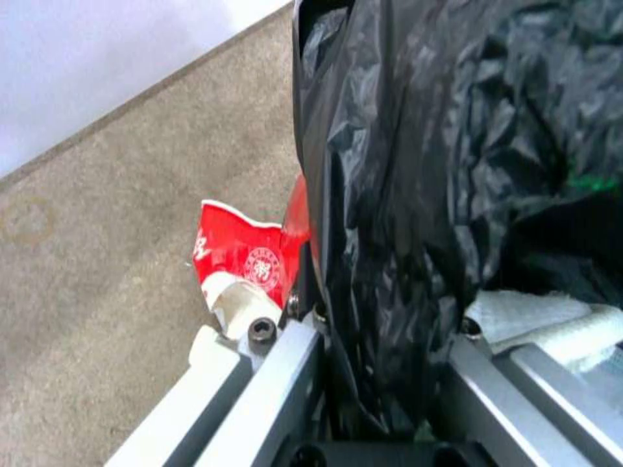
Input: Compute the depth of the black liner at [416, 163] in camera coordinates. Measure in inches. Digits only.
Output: 2.7
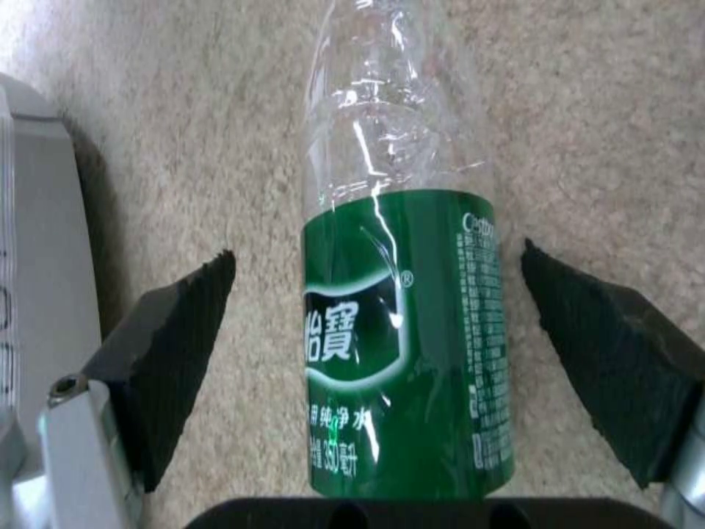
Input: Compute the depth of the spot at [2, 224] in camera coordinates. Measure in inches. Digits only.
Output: 8.6
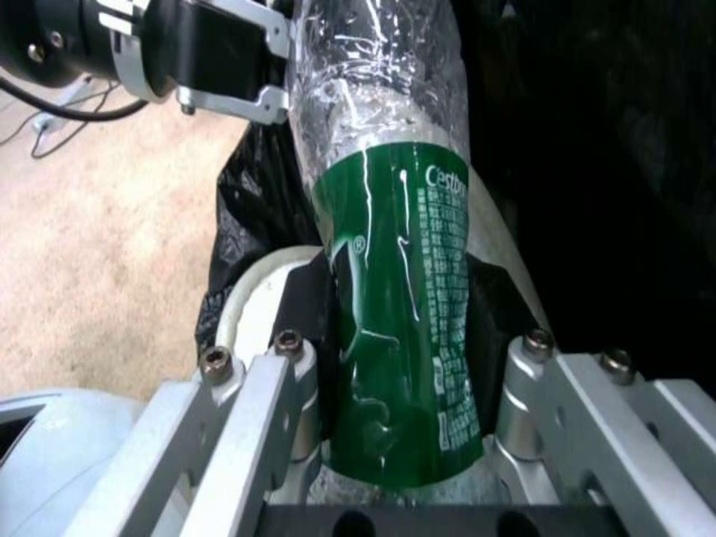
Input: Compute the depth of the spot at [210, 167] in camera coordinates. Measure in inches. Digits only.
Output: 38.1
